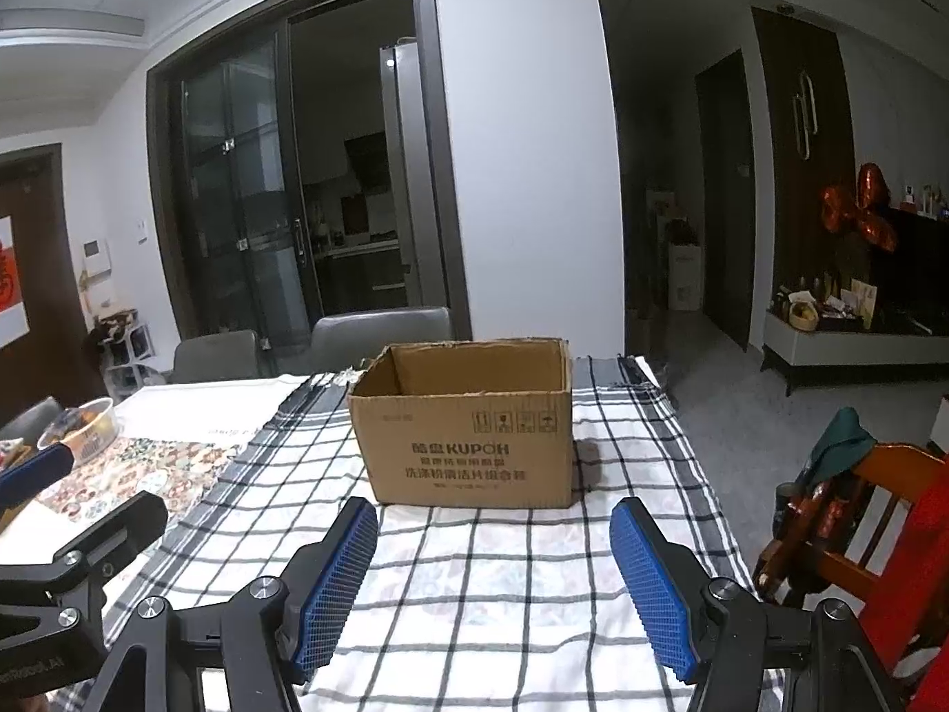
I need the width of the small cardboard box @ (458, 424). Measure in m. Around 0.228 metres.
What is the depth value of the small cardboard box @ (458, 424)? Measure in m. Around 0.422 metres.
